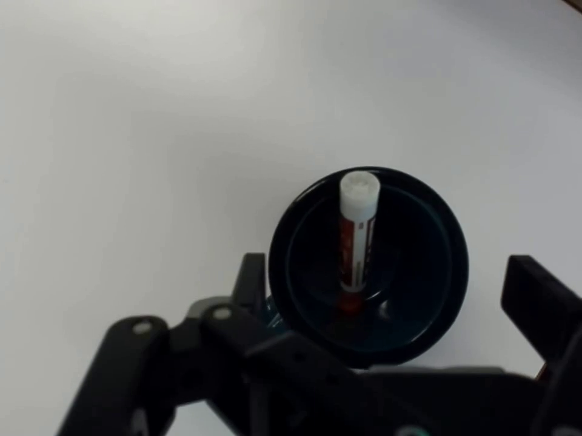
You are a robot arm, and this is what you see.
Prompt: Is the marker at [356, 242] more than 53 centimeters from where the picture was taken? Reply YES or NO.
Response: NO

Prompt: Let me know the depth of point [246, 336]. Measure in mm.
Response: I'd say 105 millimeters.

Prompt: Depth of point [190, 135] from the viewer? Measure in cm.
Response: That's 30.1 centimeters.

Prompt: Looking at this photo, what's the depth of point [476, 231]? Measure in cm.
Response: About 31.4 centimeters from the camera.

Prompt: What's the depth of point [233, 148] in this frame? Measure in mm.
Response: Roughly 303 millimeters from the viewpoint.

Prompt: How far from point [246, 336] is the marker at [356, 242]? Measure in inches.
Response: Straight line: 5.0 inches.

